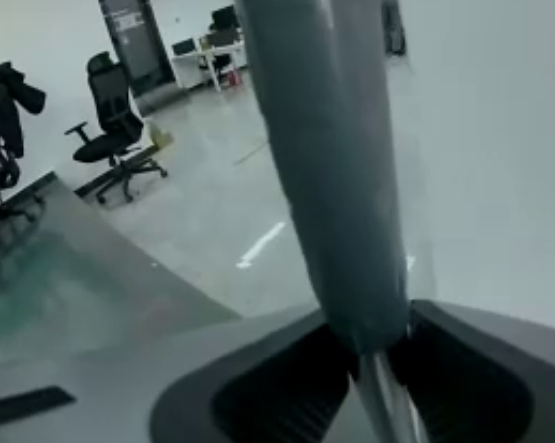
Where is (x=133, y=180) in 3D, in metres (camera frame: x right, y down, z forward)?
(-1.424, -0.353, 3.253)

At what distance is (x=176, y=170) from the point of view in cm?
316.4

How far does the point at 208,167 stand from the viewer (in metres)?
3.015

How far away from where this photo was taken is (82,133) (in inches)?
111.15

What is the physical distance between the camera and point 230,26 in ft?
15.334

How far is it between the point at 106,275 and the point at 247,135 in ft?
7.361

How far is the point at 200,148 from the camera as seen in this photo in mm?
3472

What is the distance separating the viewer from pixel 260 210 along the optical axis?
2.219 metres

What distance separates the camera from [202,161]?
125.02 inches

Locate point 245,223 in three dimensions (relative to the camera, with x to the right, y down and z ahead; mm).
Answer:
(-206, 15, 2165)

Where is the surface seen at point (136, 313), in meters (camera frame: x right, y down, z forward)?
(-0.539, 0.355, 1.277)

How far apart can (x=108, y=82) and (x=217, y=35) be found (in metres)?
2.772

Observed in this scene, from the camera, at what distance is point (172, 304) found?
1.258m

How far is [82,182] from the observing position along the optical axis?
3.262 m
